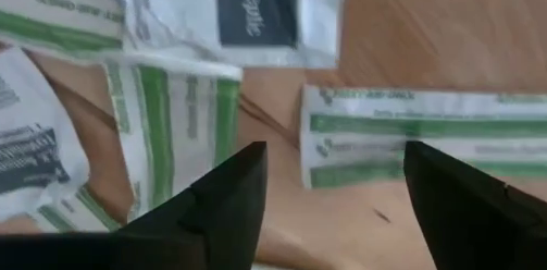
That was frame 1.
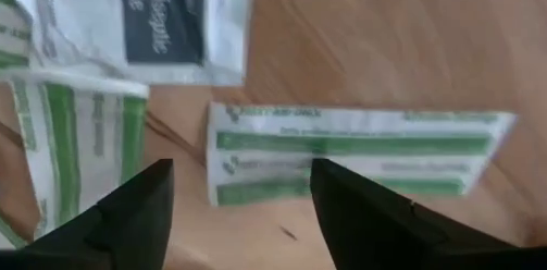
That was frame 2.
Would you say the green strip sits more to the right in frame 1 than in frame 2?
Yes.
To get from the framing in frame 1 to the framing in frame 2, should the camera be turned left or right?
Right.
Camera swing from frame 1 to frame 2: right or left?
Right.
